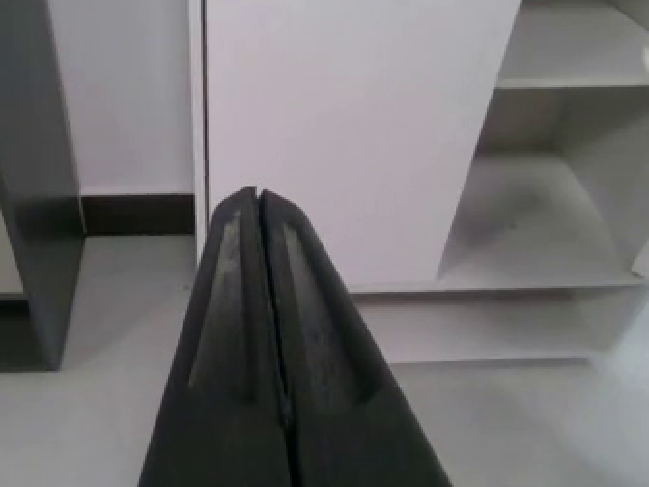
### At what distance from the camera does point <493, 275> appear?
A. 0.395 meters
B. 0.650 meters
B. 0.650 meters

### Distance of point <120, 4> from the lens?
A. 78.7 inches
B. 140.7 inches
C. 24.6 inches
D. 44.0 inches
C. 24.6 inches

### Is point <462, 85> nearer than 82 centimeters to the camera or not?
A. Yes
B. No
A. Yes

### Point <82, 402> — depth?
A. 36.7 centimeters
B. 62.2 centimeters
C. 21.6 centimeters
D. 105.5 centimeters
B. 62.2 centimeters

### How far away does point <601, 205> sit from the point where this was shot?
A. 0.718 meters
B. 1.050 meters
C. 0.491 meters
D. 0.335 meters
A. 0.718 meters

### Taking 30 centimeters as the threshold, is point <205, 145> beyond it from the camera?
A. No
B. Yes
B. Yes

